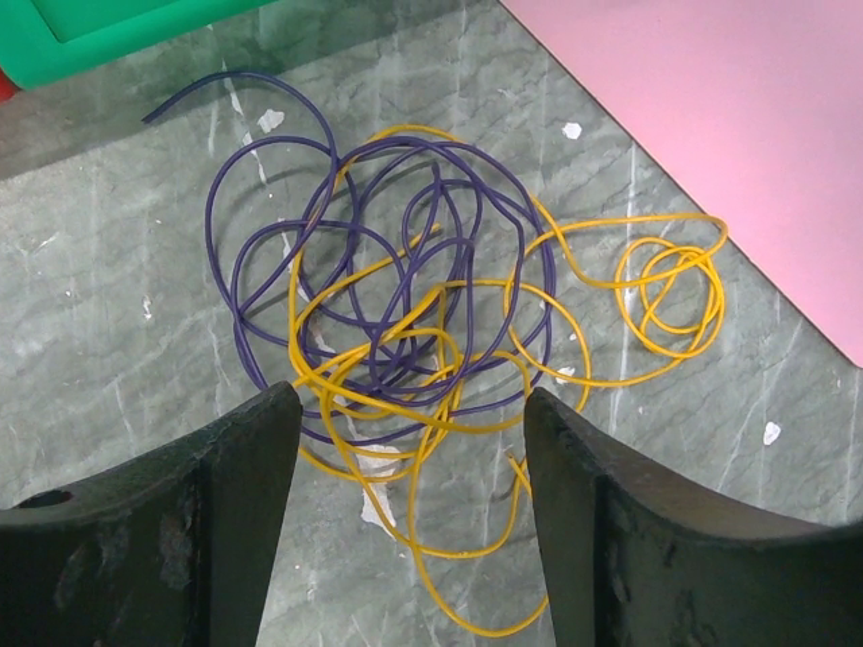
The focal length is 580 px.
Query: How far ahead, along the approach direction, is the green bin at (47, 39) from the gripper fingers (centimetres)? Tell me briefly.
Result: I'd say 6.5cm.
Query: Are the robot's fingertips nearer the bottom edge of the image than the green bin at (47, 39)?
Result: Yes.
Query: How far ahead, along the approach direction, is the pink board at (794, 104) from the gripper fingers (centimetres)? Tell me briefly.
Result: I'd say 15.4cm.
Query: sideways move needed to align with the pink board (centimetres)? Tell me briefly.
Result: It comes to 16.1cm right.
